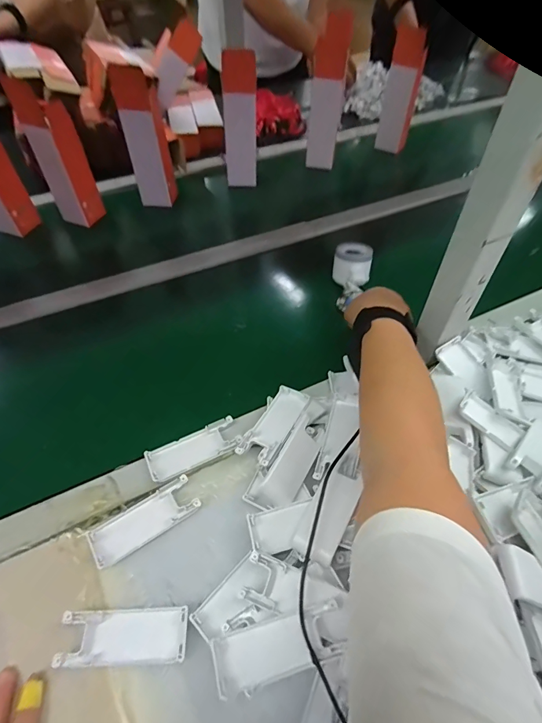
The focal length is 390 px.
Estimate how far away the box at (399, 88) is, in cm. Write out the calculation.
Edges: (414, 27), (388, 152)
Actual size ≈ 28.4 cm
Size in pixels = √((414 − 388)² + (152 − 27)²) = 128 px
Distance from the camera = focal length × actual size ÷ size in pixels = 390 × 28.4 ÷ 128 = 86.5 cm
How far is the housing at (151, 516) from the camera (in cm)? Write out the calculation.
Edges: (94, 561), (198, 498)
Actual size ≈ 12.4 cm
Size in pixels = √((198 − 94)² + (561 − 498)²) = 122 px
Distance from the camera = focal length × actual size ÷ size in pixels = 390 × 12.4 ÷ 122 = 39.6 cm
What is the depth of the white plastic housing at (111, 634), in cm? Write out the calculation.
Edges: (54, 656), (185, 651)
Actual size ≈ 11.3 cm
Size in pixels = √((185 − 54)² + (656 − 651)²) = 131 px
Distance from the camera = focal length × actual size ÷ size in pixels = 390 × 11.3 ÷ 131 = 33.6 cm
